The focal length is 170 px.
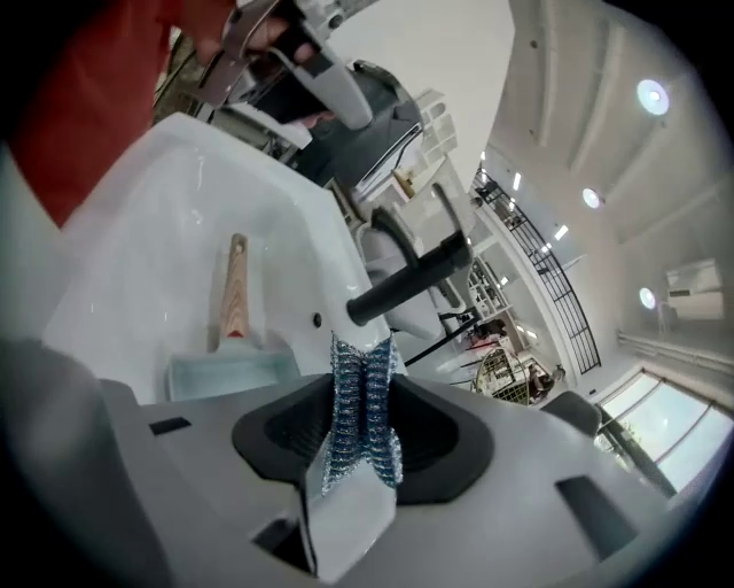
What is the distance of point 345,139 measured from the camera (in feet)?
2.547

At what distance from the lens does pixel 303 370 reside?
22.4 centimetres

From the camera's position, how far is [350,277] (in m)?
0.297

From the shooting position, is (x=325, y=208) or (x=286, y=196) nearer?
(x=286, y=196)

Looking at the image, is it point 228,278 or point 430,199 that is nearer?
point 228,278

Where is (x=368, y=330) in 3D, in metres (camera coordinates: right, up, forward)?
(0.003, -0.057, 0.263)

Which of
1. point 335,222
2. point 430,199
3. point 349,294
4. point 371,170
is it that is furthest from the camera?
point 371,170

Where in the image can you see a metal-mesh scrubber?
[360,402]

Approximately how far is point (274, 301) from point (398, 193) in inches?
99.01

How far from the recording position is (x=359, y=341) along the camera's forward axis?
239mm

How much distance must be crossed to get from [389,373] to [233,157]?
0.371 m

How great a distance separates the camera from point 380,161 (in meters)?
0.993

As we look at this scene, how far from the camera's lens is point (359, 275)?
31.7 cm

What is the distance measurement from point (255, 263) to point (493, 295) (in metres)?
5.754

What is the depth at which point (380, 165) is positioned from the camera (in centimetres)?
103.4

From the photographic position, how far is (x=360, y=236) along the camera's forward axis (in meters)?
0.724

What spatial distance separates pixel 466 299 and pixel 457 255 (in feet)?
2.691

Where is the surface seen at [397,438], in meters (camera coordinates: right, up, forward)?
(0.017, -0.079, 0.078)
